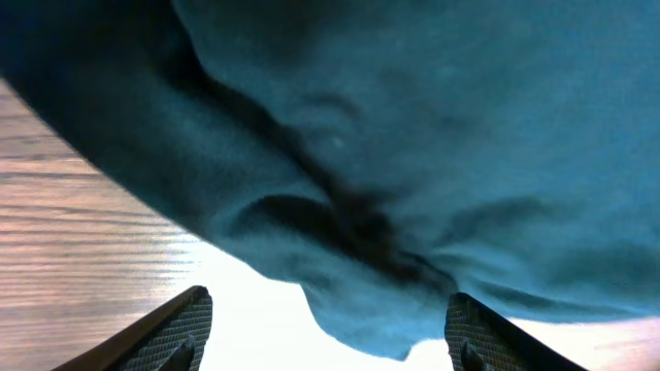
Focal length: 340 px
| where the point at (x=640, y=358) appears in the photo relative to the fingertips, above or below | below |
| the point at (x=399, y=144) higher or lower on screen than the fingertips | higher |
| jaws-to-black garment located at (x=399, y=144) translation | 2.3 cm to the right, 3.7 cm up, 3.2 cm forward |
